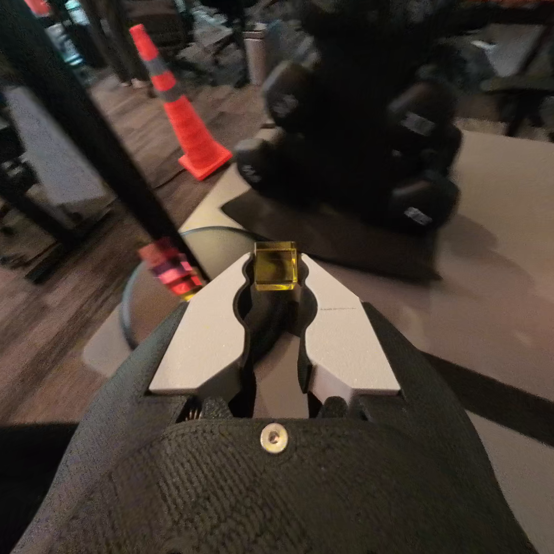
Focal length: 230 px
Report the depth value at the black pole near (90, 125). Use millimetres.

141

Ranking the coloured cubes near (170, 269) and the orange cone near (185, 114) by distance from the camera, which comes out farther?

orange cone

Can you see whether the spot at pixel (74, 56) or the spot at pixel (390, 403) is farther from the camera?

spot at pixel (74, 56)

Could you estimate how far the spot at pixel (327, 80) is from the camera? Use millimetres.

265

